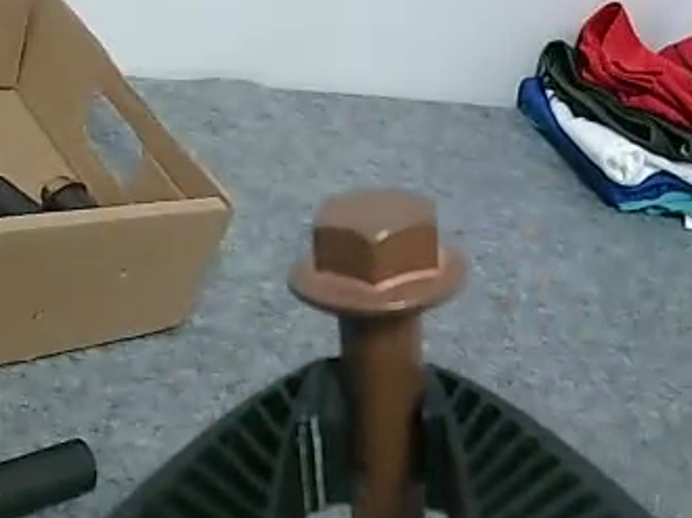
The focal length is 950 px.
Question: the depth at the copper bolt seen at 378,256 (m)?
Answer: approx. 0.115m

Question: How much is the distance from point 91,502 to the copper bolt seen at 378,256 (m)?
Answer: approx. 0.187m

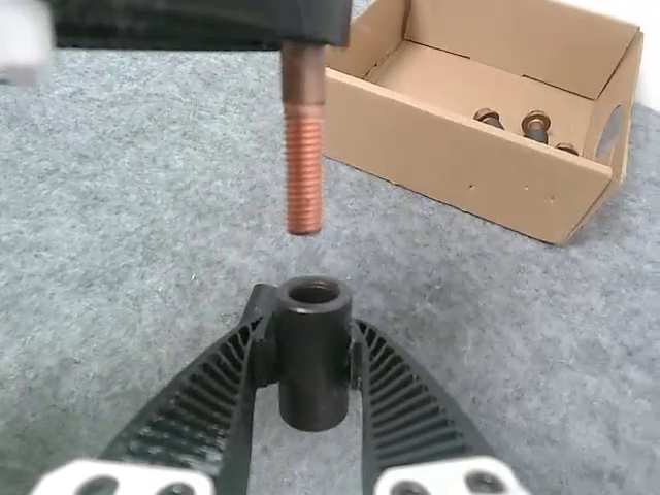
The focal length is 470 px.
Question: the depth at point 380,200 (m)?
Answer: approx. 0.318m

Question: How much is the distance from the black sleeve seen at 311,352 to point 192,144 (m)?
Answer: approx. 0.258m

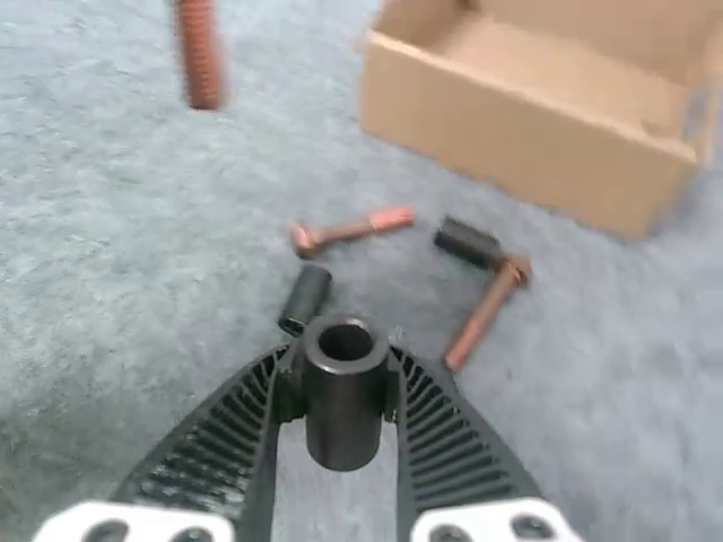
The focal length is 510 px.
Question: the depth at point 226,166 (m)?
Answer: approx. 0.317m

Question: How much is the distance from point 226,166 to the black sleeve seen at 343,395 (m)?
Answer: approx. 0.235m

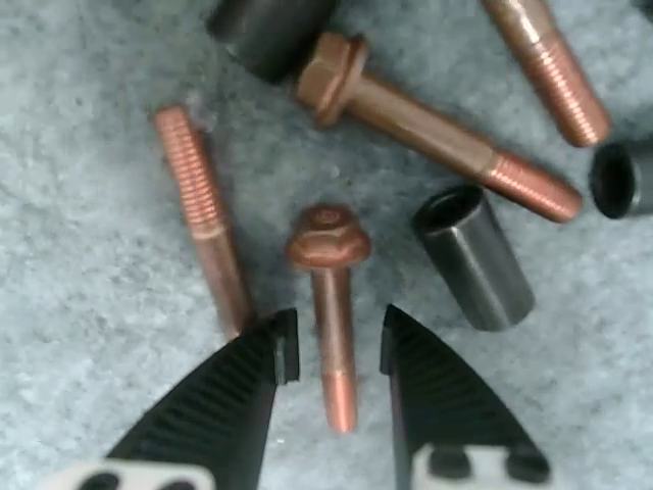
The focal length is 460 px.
Question: the depth at point 67,379 (m)?
Answer: approx. 0.136m

Question: How much is the distance from the long bolt seen at 429,133 to the dark sleeve seen at 472,255 (m)?
Answer: approx. 0.028m

